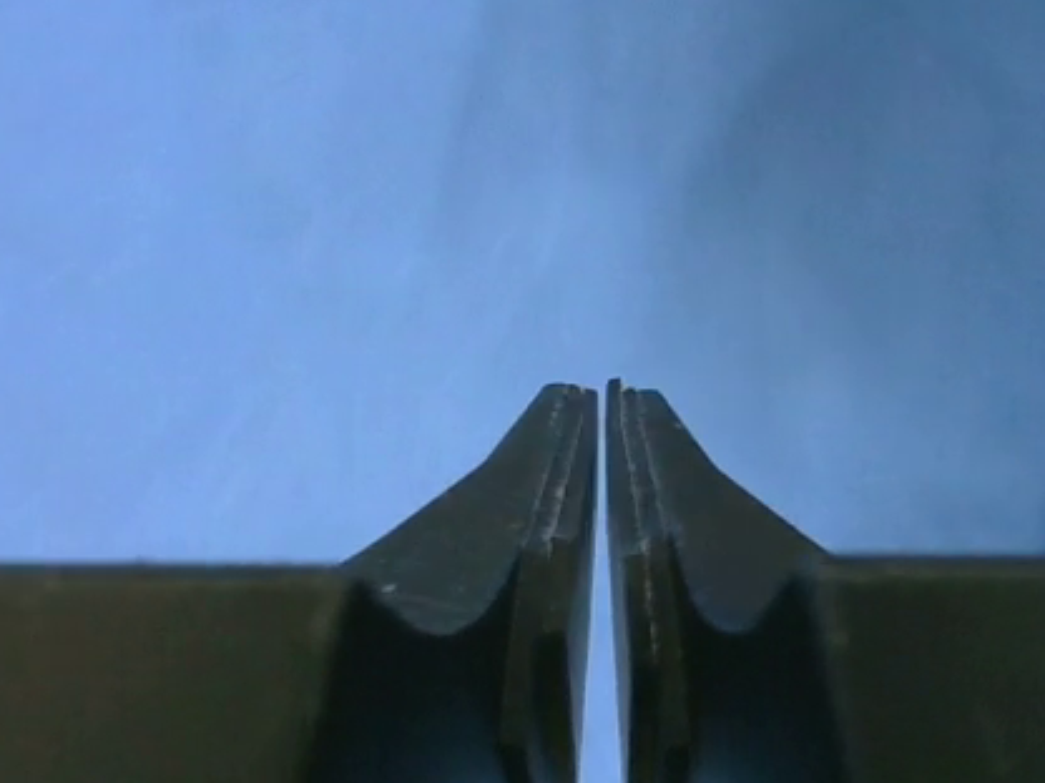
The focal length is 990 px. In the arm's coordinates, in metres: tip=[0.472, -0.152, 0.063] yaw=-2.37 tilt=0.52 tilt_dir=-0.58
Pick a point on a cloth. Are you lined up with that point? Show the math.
Cloth: pixel (182, 48)
Going straight down, the gripper lands at: (608, 306)
Gap right in the image ≈ -0.074 m
Gap up in the image ≈ 0.046 m
Image right, in the arm's axes = (cos(yaw), sin(yaw)) = (cos(-2.37), sin(-2.37)) = (-0.717, -0.697)
Image up, in the arm's axes = (-sin(yaw), cos(yaw)) = (0.697, -0.717)
Move = gap right * image right + gap up * image up = -0.074 * (-0.717, -0.697) + 0.046 * (0.697, -0.717) = (0.085, 0.019) m
Target = tip + move = (0.472, -0.152) + (0.085, 0.019) = (0.557, -0.133) m
Distance to move = sqrt(0.085^2 + 0.019^2) = 0.087 m
Lined up (within 0.02 m)? 0.087 >= 0.02, so no
